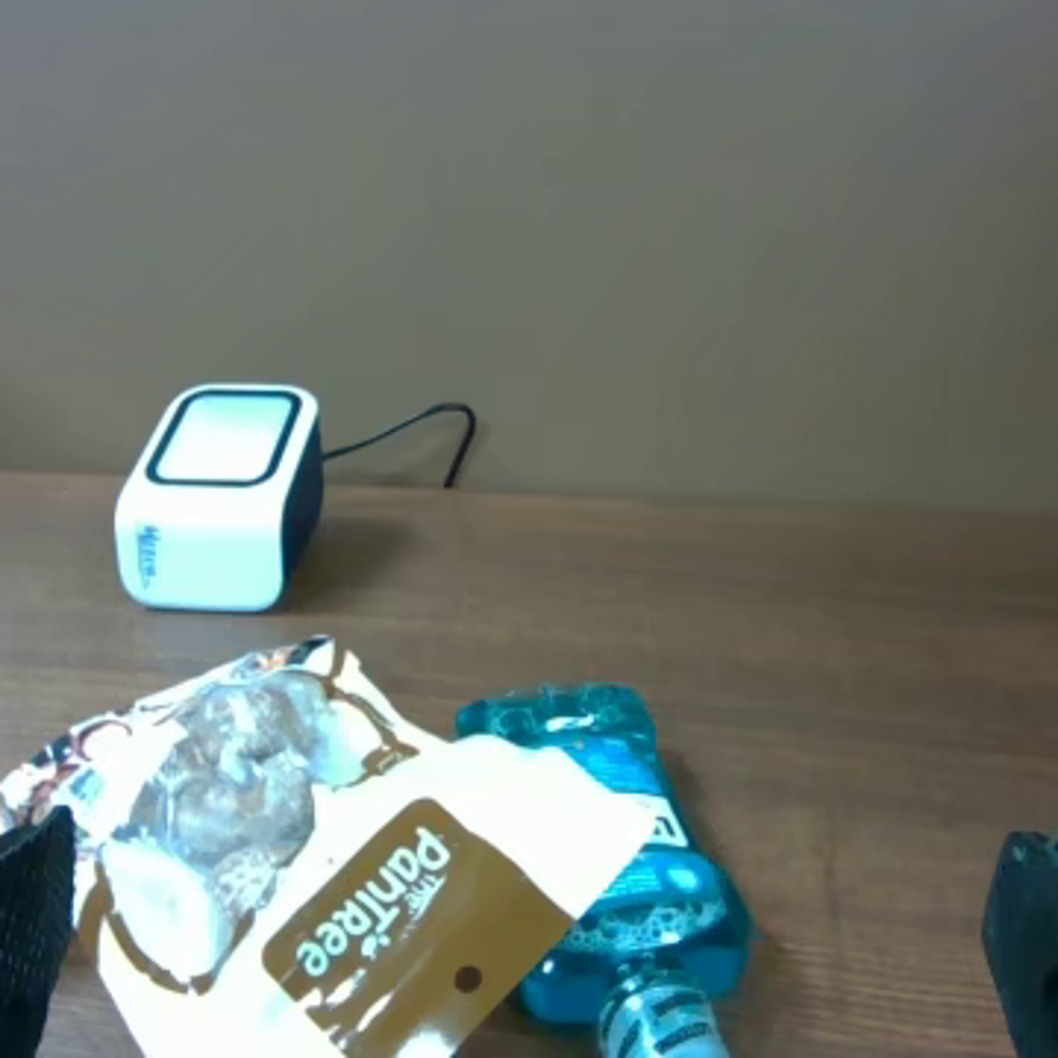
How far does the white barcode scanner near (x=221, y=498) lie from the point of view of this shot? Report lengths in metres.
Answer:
0.484 m
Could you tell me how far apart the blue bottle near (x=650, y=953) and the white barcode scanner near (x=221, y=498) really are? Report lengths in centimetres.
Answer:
31.7 cm
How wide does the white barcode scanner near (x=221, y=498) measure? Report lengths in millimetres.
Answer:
105 mm
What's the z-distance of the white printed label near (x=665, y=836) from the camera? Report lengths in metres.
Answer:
0.304 m
